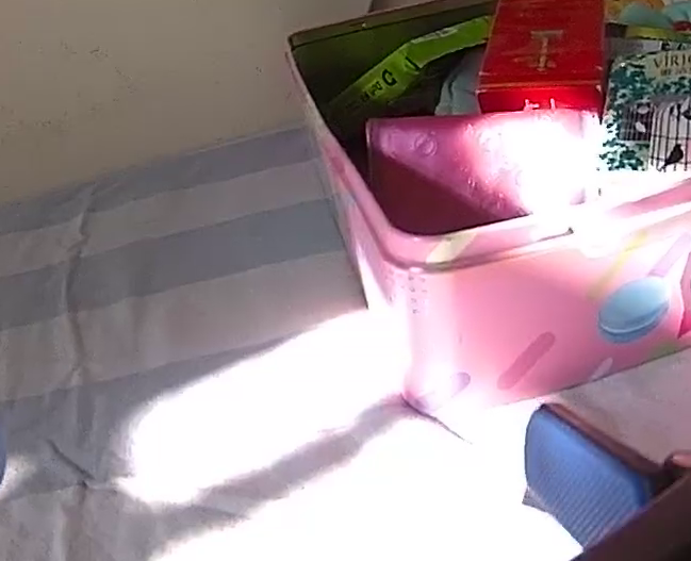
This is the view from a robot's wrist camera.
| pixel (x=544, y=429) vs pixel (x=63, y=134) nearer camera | Pixel (x=544, y=429). |
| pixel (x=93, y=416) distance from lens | 31.0 cm. |
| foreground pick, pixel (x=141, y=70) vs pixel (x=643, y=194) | Pixel (x=643, y=194). |
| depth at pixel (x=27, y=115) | 51.9 cm. |
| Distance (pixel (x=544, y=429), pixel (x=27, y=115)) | 48.6 cm. |
